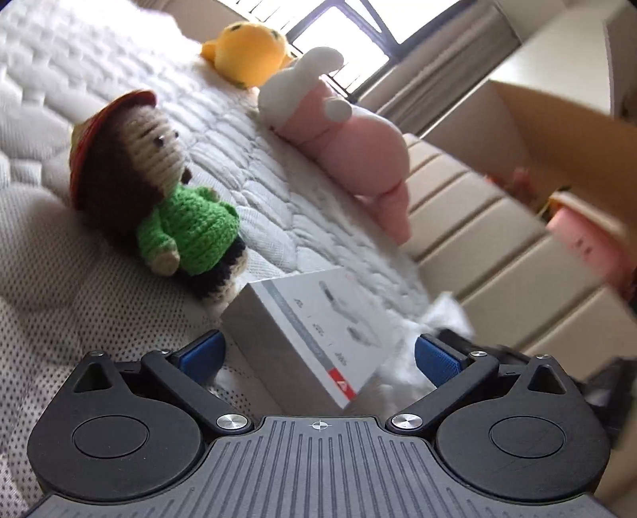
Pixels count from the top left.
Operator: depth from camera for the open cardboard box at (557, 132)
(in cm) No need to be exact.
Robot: 89 centimeters
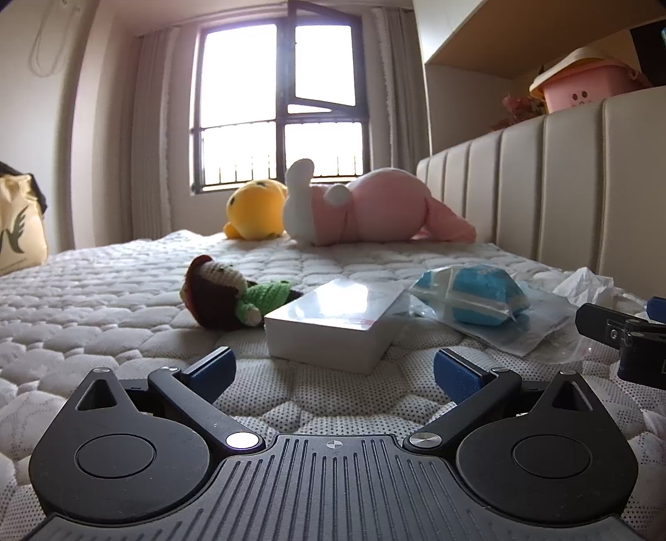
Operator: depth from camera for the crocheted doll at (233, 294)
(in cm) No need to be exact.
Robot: 28 centimeters
